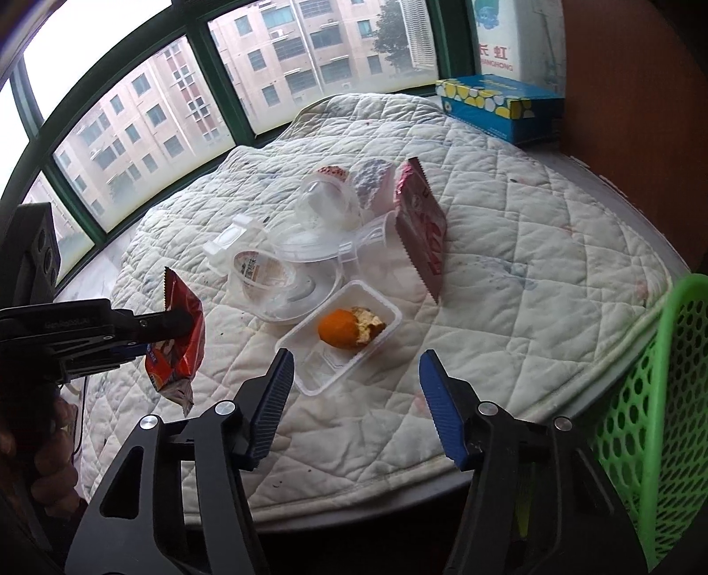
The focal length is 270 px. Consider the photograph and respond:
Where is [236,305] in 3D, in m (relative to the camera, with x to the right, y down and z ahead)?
(-0.129, 0.022, 0.273)

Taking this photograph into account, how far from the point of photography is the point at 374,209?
245 mm

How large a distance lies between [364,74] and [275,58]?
24.6 cm

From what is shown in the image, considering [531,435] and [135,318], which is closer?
[531,435]

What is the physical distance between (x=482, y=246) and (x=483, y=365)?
0.389ft

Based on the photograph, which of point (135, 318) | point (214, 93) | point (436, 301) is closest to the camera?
point (135, 318)

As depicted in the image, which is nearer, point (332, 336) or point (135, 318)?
point (135, 318)

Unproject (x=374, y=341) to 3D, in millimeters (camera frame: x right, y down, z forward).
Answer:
(12, 38, 184)

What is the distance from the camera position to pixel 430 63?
578mm

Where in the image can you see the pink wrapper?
[423,230]

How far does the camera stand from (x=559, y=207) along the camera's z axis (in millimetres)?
243

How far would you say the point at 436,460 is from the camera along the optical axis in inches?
5.67

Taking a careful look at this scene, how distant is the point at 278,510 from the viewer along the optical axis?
0.14 meters

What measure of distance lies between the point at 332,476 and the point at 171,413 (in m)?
0.18

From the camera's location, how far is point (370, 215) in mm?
252

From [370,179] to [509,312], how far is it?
171mm

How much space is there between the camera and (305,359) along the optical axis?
0.21 metres

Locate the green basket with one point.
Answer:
(655, 398)

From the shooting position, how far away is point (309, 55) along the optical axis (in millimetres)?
501
